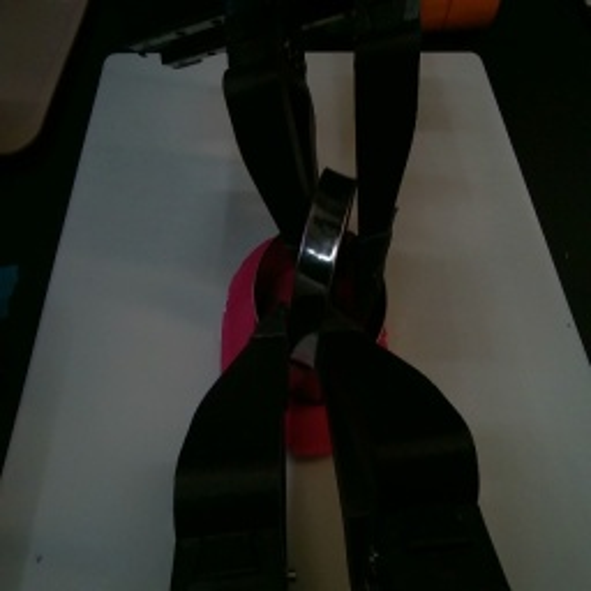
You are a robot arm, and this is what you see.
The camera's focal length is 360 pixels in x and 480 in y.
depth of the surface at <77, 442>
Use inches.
~6.1 inches
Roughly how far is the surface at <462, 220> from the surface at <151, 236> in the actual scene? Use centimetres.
~16.6 centimetres
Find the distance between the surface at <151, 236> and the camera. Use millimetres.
~187 millimetres
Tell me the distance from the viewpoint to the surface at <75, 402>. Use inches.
~6.3 inches
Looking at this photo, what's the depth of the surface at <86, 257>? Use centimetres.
~18.1 centimetres
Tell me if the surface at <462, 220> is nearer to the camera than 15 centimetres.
nope
